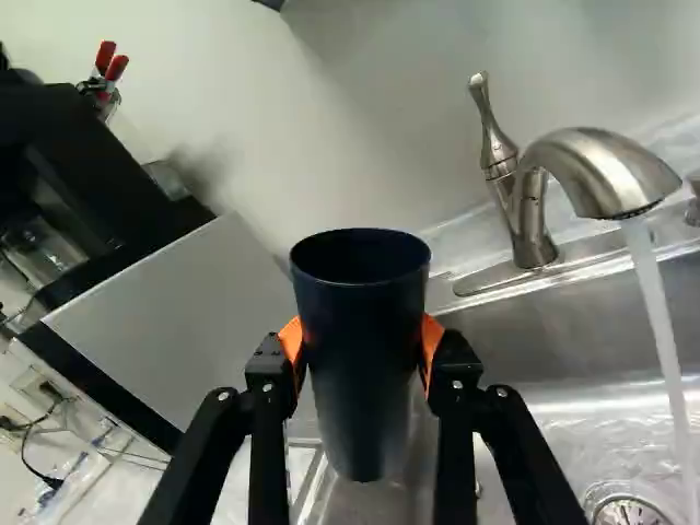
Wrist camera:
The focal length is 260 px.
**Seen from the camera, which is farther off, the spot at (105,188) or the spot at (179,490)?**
The spot at (105,188) is further away.

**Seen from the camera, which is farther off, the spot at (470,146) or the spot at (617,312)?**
The spot at (470,146) is further away.

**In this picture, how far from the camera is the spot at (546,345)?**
Its depth is about 16 inches.

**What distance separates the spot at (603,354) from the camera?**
The camera is 15 inches from the spot at (603,354).

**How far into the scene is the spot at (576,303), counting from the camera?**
I'd say 14 inches.

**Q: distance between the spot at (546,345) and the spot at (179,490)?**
~18 inches

